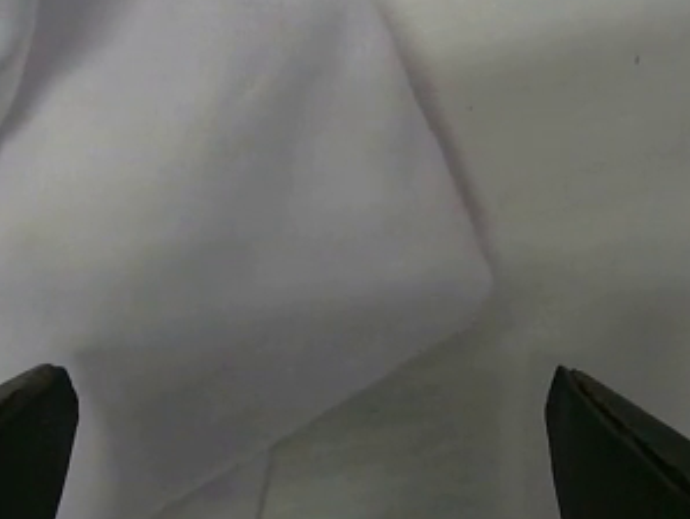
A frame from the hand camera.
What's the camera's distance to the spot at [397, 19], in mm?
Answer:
148 millimetres.
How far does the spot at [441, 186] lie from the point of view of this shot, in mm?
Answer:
153 millimetres.
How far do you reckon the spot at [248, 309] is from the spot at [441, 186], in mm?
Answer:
40 millimetres.
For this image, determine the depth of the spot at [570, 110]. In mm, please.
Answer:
150 millimetres.
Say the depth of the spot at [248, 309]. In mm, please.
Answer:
161 millimetres.
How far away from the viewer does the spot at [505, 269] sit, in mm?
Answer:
158 millimetres.
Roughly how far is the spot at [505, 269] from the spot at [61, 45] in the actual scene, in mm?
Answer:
84 millimetres.
